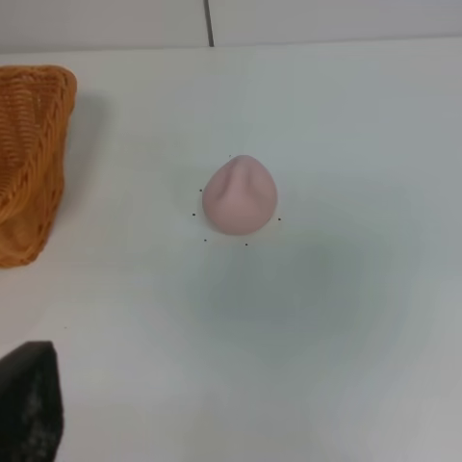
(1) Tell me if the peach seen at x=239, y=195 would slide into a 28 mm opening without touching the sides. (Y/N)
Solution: N
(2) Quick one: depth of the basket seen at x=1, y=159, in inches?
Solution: Roughly 22.0 in
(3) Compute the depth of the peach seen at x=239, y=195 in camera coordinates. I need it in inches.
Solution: Roughly 19.0 in
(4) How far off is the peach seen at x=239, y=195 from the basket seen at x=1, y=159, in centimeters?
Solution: Roughly 24.2 cm
